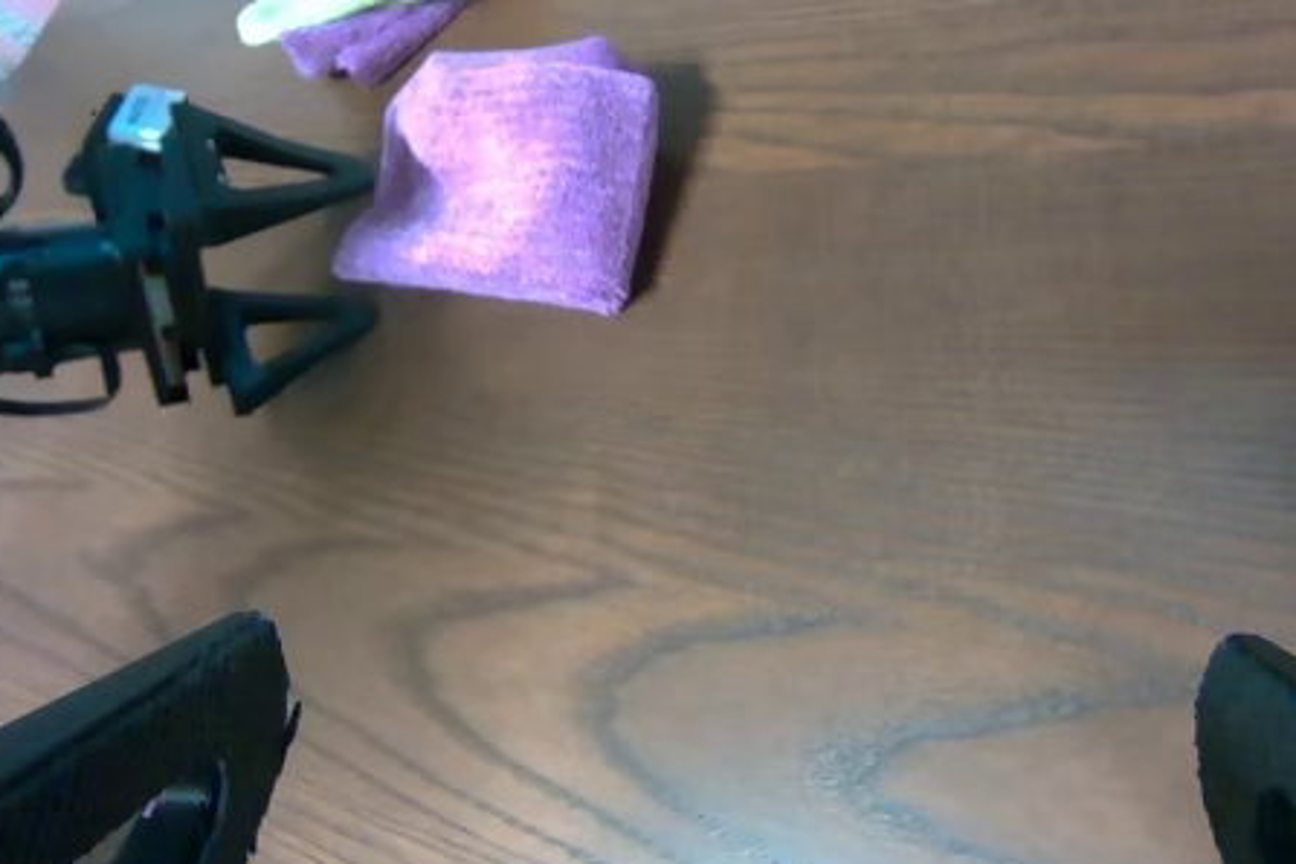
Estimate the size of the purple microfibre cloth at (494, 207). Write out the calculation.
Actual size ~ 10.4 cm
Edges: (483, 294), (515, 53)
Size in the image = sqrt((515 - 483)**2 + (294 - 53)**2) = 243 px
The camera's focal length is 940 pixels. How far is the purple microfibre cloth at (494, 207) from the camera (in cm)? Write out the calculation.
Depth = focal length * actual size / size in the image = 940 * 10.4 / 243 = 40.2 cm
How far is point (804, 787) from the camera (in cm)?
28.9
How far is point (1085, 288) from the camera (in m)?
0.318
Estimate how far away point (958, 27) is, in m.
0.390
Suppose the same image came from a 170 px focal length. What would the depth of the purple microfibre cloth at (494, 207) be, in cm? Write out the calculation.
Depth = focal length * actual size / size in the image = 170 * 10.4 / 243 = 7.3 cm
